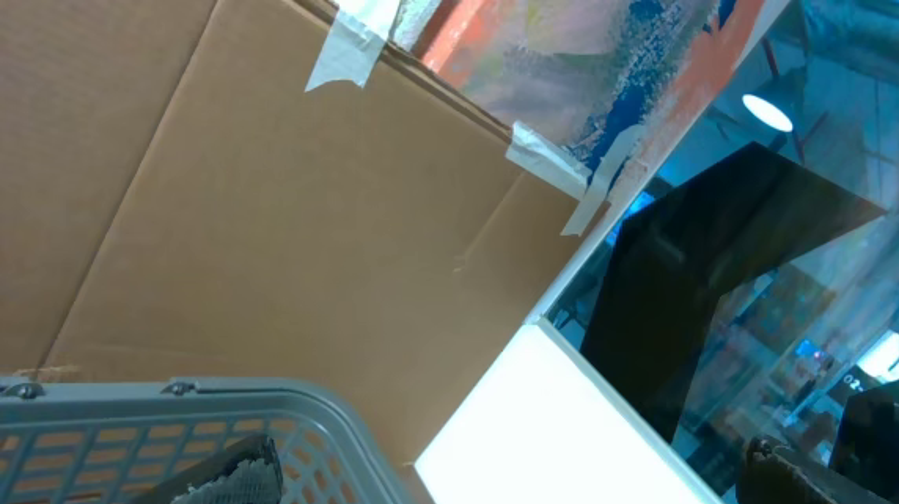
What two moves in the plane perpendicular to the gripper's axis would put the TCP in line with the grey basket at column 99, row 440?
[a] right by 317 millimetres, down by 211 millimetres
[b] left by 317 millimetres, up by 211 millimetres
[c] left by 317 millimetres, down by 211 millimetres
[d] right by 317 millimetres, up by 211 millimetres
c
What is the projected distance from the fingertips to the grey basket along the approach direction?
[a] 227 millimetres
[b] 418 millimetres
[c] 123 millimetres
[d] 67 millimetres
a
